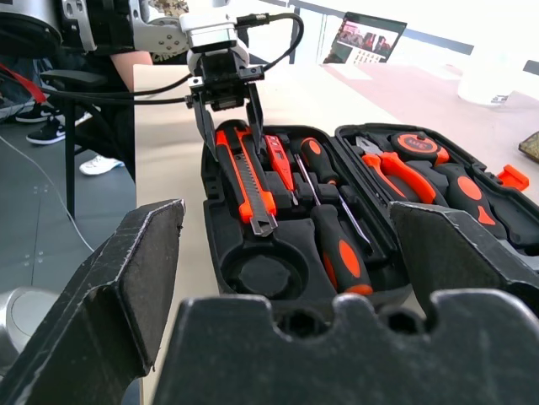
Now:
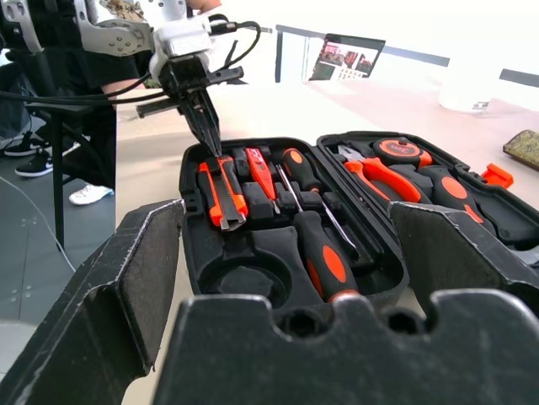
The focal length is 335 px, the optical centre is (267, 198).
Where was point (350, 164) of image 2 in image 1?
[368, 158]
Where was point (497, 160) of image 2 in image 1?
[512, 159]
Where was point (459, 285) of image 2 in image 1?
on the gripper
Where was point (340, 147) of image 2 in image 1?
[358, 138]
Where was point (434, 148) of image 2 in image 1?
[452, 144]
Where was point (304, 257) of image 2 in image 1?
[320, 250]
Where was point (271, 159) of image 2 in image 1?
[290, 148]
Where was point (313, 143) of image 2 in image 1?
[331, 134]
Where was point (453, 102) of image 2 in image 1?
[473, 95]
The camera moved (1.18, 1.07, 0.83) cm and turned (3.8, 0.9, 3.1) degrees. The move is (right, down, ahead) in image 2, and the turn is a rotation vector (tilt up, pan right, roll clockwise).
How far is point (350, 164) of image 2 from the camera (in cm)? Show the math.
In image 1: (368, 158)
Lens distortion: small
Without the rotation = (368, 158) rotated by (-3.8, -0.9, -3.1) degrees = (360, 175)
Parallax in y = 175 - 164 = 11 px
Pixels from centre = 175 - 198 = -23 px
Depth = (focal length · move down - pixels from centre · move ahead) / parallax = (335 · 1.07 - (-23) · 0.83) / 11 = (358.45 - (-19.09)) / 11 = 377.54 / 11 = 34.3 cm
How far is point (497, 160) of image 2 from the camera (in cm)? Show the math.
In image 1: (512, 159)
Lens distortion: small
Without the rotation = (512, 159) rotated by (-3.8, -0.9, -3.1) degrees = (501, 169)
Parallax in y = 169 - 160 = 9 px, too small to triangulate
Depth by eye ≈ 44.1 cm
